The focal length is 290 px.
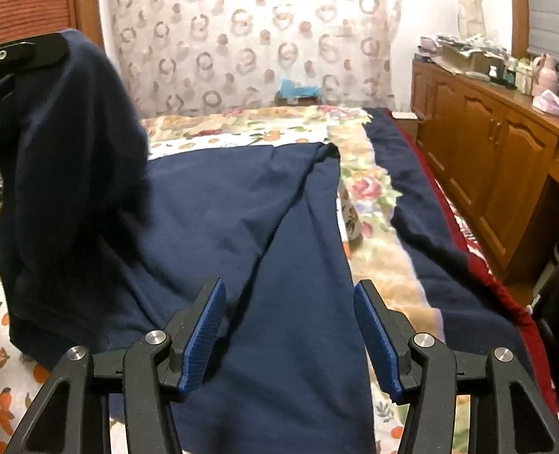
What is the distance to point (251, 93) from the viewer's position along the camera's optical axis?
1.993m

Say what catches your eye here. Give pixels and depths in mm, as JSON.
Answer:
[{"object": "navy garment", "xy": [251, 236], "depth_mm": 214}]

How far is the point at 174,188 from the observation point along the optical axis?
286 millimetres

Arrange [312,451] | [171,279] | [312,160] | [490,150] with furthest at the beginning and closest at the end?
[490,150] > [312,160] > [171,279] > [312,451]

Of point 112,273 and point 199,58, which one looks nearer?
point 112,273

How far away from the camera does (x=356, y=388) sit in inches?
5.19

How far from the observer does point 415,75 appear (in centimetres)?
174.3

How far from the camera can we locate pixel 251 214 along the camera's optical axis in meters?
0.231

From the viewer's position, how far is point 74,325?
0.166m

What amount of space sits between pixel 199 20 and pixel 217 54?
320 mm

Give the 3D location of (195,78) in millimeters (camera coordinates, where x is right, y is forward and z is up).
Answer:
(-662, 1923, 1135)

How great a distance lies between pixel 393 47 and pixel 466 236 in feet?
5.741

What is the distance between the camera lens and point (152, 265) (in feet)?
0.660

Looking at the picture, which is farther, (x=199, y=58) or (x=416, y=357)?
(x=199, y=58)

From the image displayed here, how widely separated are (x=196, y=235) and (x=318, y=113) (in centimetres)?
125.2

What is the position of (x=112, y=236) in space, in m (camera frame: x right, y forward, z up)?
(-0.148, 0.222, -0.011)

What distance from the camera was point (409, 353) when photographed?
0.229ft

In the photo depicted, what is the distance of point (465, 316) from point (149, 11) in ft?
8.241
